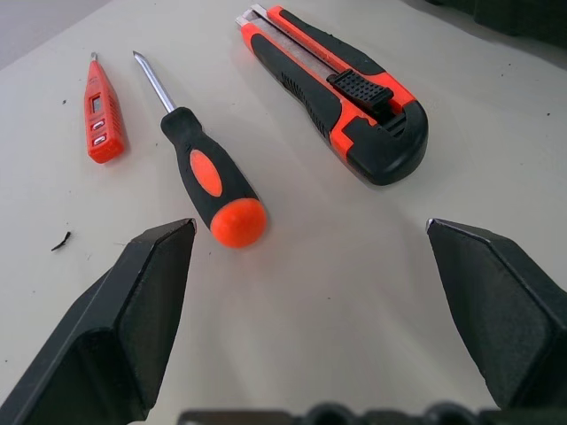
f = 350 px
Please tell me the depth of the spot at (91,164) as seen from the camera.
17.8 cm.

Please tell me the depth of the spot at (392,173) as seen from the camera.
12.0 cm.

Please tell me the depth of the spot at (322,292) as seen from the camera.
11.4 cm.

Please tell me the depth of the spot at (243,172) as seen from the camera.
14.9 cm.

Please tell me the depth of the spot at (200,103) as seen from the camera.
18.0 cm.

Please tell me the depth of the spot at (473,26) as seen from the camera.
15.5 cm.

